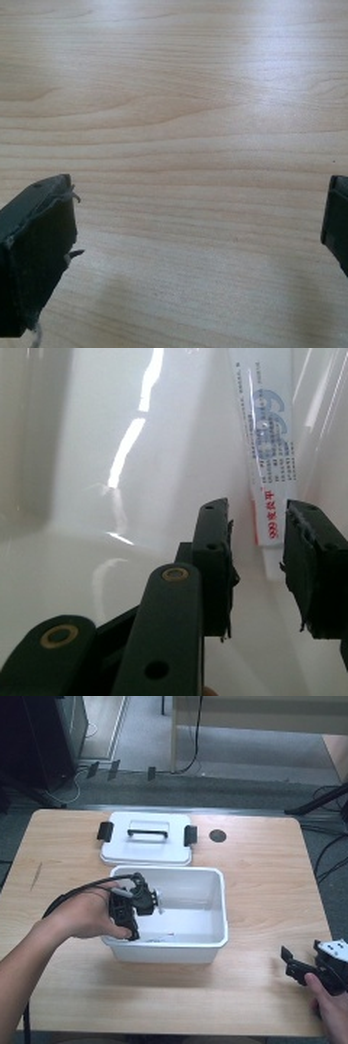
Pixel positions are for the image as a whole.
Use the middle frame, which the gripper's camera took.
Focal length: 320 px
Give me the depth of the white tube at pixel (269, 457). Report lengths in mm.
150 millimetres.
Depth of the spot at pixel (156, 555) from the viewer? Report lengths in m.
0.180 metres.
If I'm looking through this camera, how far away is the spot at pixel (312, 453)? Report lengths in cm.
15.3 centimetres.
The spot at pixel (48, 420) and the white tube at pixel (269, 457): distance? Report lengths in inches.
4.4 inches.
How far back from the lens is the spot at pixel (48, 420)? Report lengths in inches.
6.7 inches.
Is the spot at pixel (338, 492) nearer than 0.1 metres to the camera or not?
No.
